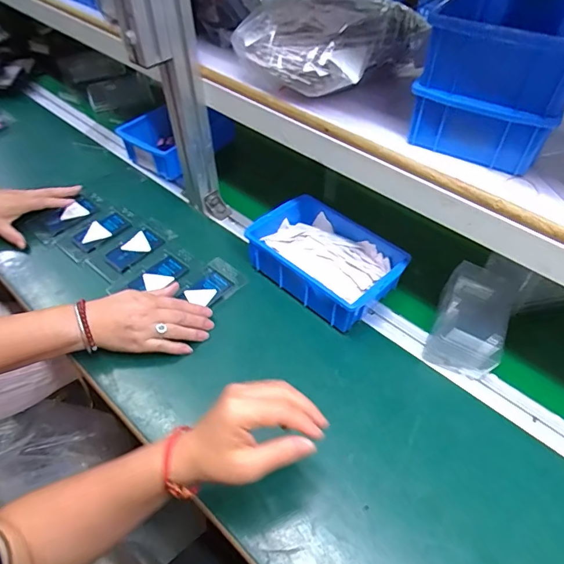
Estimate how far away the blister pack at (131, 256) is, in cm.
67.3
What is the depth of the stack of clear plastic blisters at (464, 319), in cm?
55.2
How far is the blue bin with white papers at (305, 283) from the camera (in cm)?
61.6
